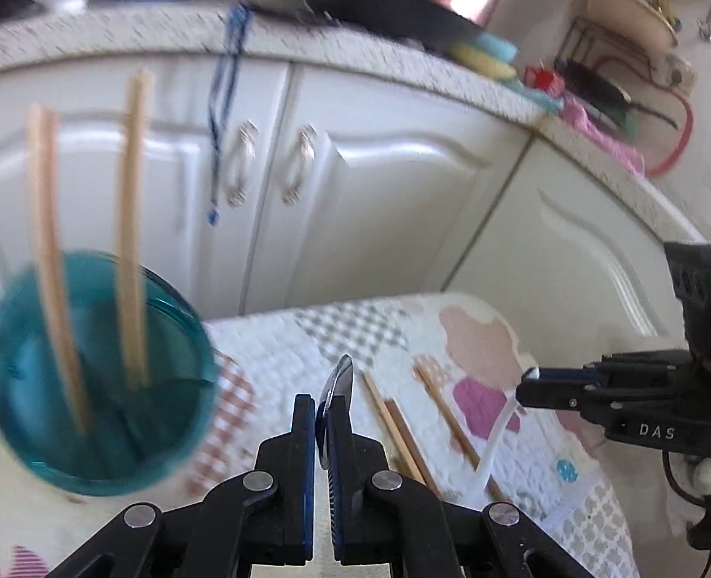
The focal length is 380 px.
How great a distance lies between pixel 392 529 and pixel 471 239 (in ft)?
2.396

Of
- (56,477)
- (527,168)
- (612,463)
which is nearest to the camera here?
(56,477)

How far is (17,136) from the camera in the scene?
0.788 feet

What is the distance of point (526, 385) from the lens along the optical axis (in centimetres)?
21.6

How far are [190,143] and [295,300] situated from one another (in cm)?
34.3

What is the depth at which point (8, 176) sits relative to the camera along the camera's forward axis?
26.0cm

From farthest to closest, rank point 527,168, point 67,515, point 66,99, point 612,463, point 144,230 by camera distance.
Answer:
point 527,168
point 612,463
point 144,230
point 66,99
point 67,515

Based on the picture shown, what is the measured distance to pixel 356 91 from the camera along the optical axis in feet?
1.314

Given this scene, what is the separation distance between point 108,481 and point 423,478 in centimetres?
24.4

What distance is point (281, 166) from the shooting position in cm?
43.8

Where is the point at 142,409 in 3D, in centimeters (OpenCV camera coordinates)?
(-11.0, 6.2, 16.7)

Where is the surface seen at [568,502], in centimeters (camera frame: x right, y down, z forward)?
(23.3, 21.7, 30.8)

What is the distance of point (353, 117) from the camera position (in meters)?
0.429

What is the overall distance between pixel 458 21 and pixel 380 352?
0.454 m

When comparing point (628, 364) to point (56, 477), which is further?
point (628, 364)

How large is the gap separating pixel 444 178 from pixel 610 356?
0.415 metres

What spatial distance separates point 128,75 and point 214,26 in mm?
93

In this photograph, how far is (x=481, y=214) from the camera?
69.6 cm

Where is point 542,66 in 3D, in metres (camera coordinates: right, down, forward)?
(0.487, -0.568, 0.759)

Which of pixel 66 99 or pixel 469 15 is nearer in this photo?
pixel 66 99

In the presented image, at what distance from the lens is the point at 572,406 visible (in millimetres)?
191

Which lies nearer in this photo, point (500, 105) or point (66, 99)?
point (66, 99)

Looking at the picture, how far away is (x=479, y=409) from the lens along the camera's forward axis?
1.201 ft
